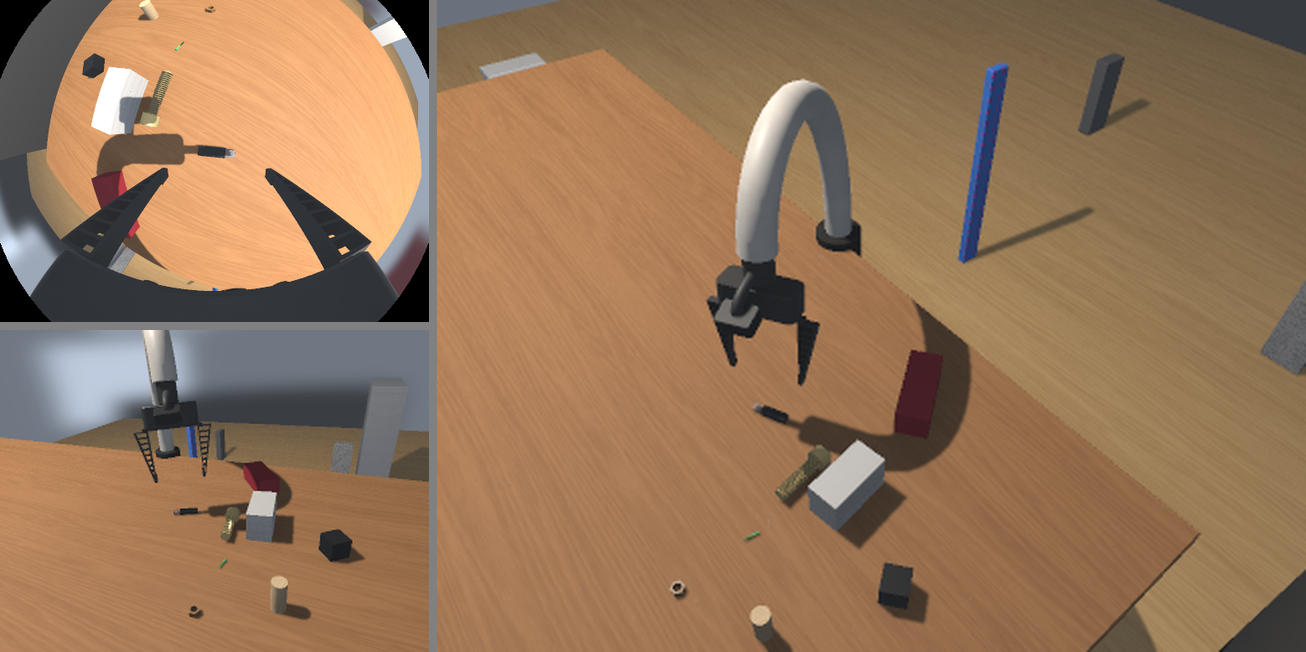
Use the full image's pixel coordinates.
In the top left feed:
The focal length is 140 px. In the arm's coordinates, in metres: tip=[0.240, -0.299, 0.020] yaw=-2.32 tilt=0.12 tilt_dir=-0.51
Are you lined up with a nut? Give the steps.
Nut: pixel (210, 8)
Spot straight below the gripper: (218, 157)
Offset right in the picture ≈ -0.013 m
Offset up in the picture ≈ 0.300 m
Picture right, in the arm's axes = (cos(yaw), sin(yaw)) = (cos(-2.32), sin(-2.32)) = (-0.681, -0.732)
Picture up, in the arm's axes = (-sin(yaw), cos(yaw)) = (0.732, -0.681)
Move = offset right × picture right + offset up × picture up = -0.013 × (-0.681, -0.732) + 0.300 × (0.732, -0.681) = (0.228, -0.195) m
Goal = tip + move = (0.240, -0.299) + (0.228, -0.195) = (0.468, -0.494) m
Length of the move = √(0.228² + (-0.195)²) = 0.300 m
Lined up (within 0.02 m)? 0.300 ≥ 0.02, so no
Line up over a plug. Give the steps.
Plug: pixel (215, 152)
Spot straight below the gripper: (218, 157)
Offset right in the picture ≈ -0.004 m
Offset up in the picture ≈ 0.011 m
Picture right, in the arm's axes = (cos(yaw), sin(yaw)) = (cos(-2.32), sin(-2.32)) = (-0.681, -0.732)
Picture up, in the arm's axes = (-sin(yaw), cos(yaw)) = (0.732, -0.681)
Move = offset right × picture right + offset up × picture up = -0.004 × (-0.681, -0.732) + 0.011 × (0.732, -0.681) = (0.011, -0.005) m
Goal = tip + move = (0.240, -0.299) + (0.011, -0.005) = (0.251, -0.304) m
Length of the move = √(0.011² + (-0.005)²) = 0.012 m
Lined up before the move (within 0.02 m)? 0.012 < 0.02, so yes
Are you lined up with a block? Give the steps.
Block: pixel (118, 100)
Spot straight below the gripper: (218, 157)
Offset right in the picture ≈ -0.137 m
Offset up in the picture ≈ 0.092 m
Picture right, in the arm's axes = (cos(yaw), sin(yaw)) = (cos(-2.32), sin(-2.32)) = (-0.681, -0.732)
Picture up, in the arm's axes = (-sin(yaw), cos(yaw)) = (0.732, -0.681)
Move = offset right × picture right + offset up × picture up = -0.137 × (-0.681, -0.732) + 0.092 × (0.732, -0.681) = (0.161, 0.038) m
Goal = tip + move = (0.240, -0.299) + (0.161, 0.038) = (0.401, -0.261) m
Length of the move = √(0.161² + 0.038²) = 0.165 m
Lined up (within 0.02 m)? 0.165 ≥ 0.02, so no
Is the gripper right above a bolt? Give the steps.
Bolt: pixel (157, 98)
Spot straight below the gripper: (218, 157)
Offset right in the picture ≈ -0.091 m
Offset up in the picture ≈ 0.095 m
Picture right, in the arm's axes = (cos(yaw), sin(yaw)) = (cos(-2.32), sin(-2.32)) = (-0.681, -0.732)
Picture up, in the arm's axes = (-sin(yaw), cos(yaw)) = (0.732, -0.681)
Move = offset right × picture right + offset up × picture up = -0.091 × (-0.681, -0.732) + 0.095 × (0.732, -0.681) = (0.132, 0.002) m
Goal = tip + move = (0.240, -0.299) + (0.132, 0.002) = (0.372, -0.297) m
Length of the move = √(0.132² + 0.002²) = 0.132 m
Lined up (within 0.02 m)? 0.132 ≥ 0.02, so no
